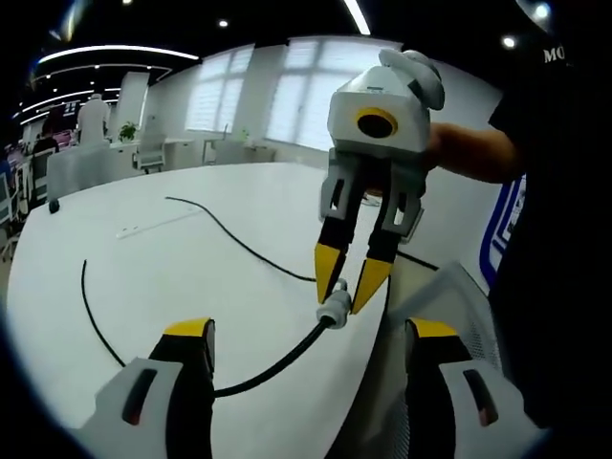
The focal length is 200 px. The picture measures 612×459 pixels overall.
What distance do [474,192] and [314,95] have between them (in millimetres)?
2379

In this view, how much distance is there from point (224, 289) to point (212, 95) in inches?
177.61

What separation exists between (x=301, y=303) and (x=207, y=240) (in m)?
0.280

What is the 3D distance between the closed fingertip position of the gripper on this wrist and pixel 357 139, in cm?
13.3

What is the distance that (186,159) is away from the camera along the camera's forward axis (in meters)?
2.961

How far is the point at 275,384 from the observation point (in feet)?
0.656

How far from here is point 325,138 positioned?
244.7cm

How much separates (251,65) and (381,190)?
12.983 ft

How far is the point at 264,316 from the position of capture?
0.303m

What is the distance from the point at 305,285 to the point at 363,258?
0.224 m

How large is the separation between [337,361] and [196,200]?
676 mm

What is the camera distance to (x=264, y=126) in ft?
9.249

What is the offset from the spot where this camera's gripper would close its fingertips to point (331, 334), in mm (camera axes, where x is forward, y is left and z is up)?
(183, -32, -108)

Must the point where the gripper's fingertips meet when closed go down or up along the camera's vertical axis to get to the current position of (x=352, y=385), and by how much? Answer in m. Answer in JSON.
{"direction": "down", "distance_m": 0.153}

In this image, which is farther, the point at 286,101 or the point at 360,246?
the point at 286,101

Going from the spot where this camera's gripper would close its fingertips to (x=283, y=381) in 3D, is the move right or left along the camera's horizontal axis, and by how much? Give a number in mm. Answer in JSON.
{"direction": "left", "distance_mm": 37}

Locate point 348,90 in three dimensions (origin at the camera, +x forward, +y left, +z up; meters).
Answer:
(0.101, -0.024, 0.088)

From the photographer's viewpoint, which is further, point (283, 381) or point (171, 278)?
point (171, 278)

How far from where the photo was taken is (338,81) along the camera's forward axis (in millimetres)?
2115

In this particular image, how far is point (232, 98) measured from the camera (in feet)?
9.712

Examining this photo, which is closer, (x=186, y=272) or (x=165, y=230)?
(x=186, y=272)

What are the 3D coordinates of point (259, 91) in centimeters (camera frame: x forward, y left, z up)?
(268.2, 81.7, 231.9)

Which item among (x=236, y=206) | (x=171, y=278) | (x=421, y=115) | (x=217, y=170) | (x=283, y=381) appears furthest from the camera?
(x=217, y=170)

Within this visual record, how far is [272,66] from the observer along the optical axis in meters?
2.451

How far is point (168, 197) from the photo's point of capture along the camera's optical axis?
2.022 ft

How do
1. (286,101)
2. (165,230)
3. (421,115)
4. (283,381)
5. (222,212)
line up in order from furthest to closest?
1. (286,101)
2. (222,212)
3. (165,230)
4. (283,381)
5. (421,115)

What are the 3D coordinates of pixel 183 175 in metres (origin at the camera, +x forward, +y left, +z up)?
(0.906, 0.677, 0.304)
